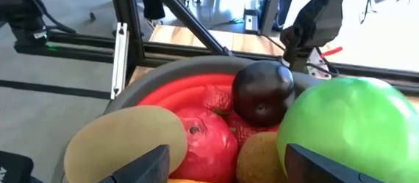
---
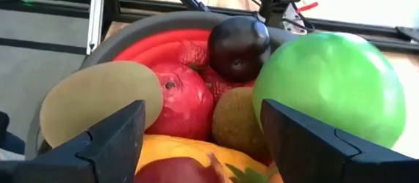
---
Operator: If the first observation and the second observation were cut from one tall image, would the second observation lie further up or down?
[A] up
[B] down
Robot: B
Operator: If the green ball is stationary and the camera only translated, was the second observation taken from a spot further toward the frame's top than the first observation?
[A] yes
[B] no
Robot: B
